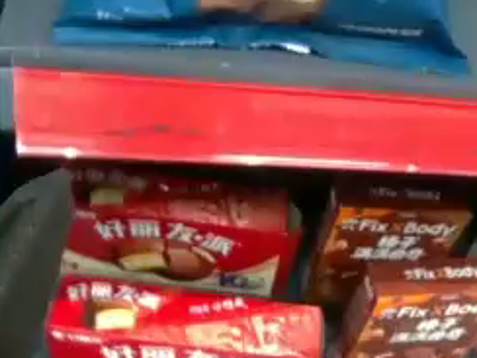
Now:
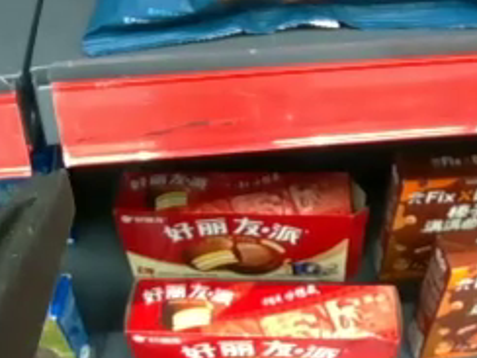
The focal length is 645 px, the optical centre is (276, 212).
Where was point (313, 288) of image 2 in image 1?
[241, 301]
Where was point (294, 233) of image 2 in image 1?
[226, 244]
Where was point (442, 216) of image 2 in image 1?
[373, 244]
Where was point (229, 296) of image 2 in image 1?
[156, 300]
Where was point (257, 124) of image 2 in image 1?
[218, 136]
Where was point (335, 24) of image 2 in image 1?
[306, 50]
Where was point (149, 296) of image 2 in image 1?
[73, 292]
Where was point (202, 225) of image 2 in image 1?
[134, 226]
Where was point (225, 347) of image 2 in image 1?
[146, 351]
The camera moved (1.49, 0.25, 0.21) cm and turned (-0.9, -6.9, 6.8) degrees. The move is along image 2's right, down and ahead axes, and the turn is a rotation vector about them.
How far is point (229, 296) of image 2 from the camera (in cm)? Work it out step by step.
In image 1: (156, 300)
Lens distortion: small
With the camera's turn undone = (156, 300) rotated by (0.9, 6.9, -6.8) degrees = (245, 297)
Shift in x = 245 - 229 = 16 px
Pixels from centre = 245 - 276 = -31 px
Depth = (focal length * move right - pixels from centre * move ahead) / shift = (645 * 1.49 - (-31) * 0.21) / 16 = (961.05 - (-6.51)) / 16 = 967.56 / 16 = 60.5 cm
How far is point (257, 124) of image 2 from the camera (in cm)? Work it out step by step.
In image 1: (218, 136)
Lens distortion: small
With the camera's turn undone = (218, 136) rotated by (0.9, 6.9, -6.8) degrees = (286, 129)
Shift in x = 286 - 257 = 29 px
Pixels from centre = 286 - 276 = 10 px
Depth = (focal length * move right - pixels from centre * move ahead) / shift = (645 * 1.49 - 10 * 0.21) / 29 = (961.05 - 2.1) / 29 = 958.95 / 29 = 33.1 cm
